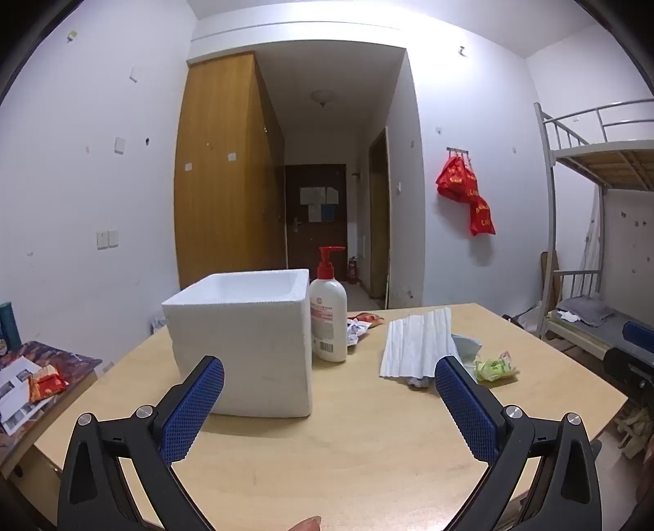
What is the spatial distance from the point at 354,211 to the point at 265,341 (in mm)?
4168

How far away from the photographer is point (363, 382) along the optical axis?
0.368 m

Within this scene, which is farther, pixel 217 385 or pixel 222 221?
pixel 222 221

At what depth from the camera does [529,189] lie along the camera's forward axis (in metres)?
1.618

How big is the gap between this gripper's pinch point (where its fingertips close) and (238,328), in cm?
15.9

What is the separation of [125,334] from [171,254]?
0.761m

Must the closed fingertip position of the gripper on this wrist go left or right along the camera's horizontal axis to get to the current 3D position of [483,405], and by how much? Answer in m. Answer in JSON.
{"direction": "right", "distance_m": 0.053}

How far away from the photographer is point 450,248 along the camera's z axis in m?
1.696

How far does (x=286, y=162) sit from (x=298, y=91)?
5.791ft

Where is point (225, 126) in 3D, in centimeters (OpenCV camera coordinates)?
(-77.2, -118.5, 149.3)

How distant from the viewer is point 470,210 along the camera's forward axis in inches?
64.46

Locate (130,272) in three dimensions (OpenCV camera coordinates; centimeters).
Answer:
(-113.7, -7.0, 111.5)

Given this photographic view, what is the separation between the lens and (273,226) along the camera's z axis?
2902mm

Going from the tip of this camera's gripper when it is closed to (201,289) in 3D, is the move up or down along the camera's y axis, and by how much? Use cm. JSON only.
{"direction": "up", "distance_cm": 2.7}

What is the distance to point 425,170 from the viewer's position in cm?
156.3

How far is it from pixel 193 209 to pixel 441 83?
220.7cm

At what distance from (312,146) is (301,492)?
14.851 feet

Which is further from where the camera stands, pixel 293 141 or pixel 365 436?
pixel 293 141

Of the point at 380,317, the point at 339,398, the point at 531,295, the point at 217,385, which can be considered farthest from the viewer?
the point at 531,295

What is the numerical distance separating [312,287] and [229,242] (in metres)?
1.482

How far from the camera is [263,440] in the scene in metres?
0.249

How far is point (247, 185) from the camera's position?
5.626 feet

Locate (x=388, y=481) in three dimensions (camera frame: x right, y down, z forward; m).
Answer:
(0.060, 0.194, 0.187)

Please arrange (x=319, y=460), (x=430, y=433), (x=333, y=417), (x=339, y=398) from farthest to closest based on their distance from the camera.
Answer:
(x=339, y=398) > (x=333, y=417) > (x=430, y=433) > (x=319, y=460)

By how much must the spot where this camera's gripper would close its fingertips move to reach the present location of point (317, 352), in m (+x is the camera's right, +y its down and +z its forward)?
(-0.019, 0.089, 0.316)

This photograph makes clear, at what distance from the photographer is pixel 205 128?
1480mm

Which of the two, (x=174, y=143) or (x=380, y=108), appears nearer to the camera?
(x=174, y=143)
